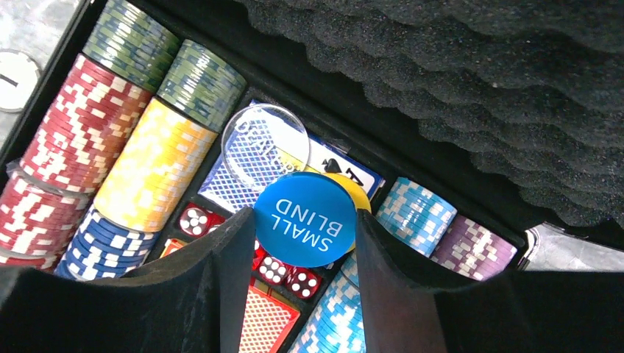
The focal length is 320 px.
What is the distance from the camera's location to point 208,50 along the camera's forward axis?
165mm

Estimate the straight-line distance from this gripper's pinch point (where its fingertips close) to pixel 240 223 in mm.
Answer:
38

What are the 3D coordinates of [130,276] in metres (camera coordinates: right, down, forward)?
(-0.041, 0.022, 0.069)

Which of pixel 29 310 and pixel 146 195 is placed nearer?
pixel 29 310

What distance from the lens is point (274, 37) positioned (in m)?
0.167

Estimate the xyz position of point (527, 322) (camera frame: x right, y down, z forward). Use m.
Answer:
(0.020, 0.014, 0.031)

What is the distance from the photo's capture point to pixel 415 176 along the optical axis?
0.598 ft

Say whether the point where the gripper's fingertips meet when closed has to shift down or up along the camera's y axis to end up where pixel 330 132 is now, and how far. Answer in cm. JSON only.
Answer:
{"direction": "up", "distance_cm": 4.3}

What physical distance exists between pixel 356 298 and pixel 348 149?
0.280 ft

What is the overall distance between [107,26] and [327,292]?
0.191 metres

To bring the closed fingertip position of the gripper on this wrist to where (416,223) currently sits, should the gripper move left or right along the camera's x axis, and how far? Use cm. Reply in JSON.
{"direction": "right", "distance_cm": 6.0}

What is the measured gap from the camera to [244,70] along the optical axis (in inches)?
6.83

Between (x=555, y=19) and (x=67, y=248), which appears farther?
(x=67, y=248)

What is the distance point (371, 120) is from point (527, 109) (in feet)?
0.270

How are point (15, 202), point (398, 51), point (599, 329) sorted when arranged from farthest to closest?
point (15, 202), point (398, 51), point (599, 329)

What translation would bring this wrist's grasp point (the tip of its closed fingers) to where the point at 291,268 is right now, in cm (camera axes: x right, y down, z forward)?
(-1.0, 3.9, 4.7)

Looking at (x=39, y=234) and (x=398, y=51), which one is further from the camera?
(x=39, y=234)

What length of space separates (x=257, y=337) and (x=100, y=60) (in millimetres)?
180

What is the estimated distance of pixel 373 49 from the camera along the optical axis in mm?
121

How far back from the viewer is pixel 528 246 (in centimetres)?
19.3

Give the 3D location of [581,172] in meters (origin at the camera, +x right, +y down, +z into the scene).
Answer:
(0.096, -0.001, 0.115)

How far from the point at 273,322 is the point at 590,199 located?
179mm

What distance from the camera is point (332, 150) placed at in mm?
188

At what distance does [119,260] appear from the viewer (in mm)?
175

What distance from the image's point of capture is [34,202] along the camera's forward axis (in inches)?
6.55

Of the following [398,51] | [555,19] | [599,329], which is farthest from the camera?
[398,51]

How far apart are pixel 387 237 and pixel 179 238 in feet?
0.457
